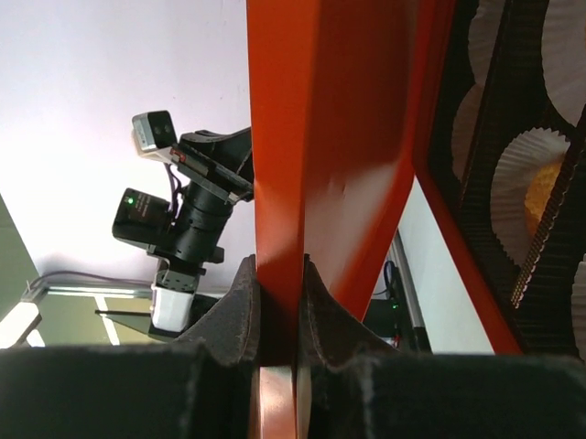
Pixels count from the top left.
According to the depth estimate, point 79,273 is 112.1 centimeters from the camera.
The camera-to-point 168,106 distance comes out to 81.4 centimeters.
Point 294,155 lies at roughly 9.3 centimeters from the camera.
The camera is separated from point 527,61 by 23.6 centimeters.
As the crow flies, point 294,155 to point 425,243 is 48.5 centimeters.
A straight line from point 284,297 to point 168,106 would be 79.7 centimeters long.
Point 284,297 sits 10.5 centimeters from the camera.
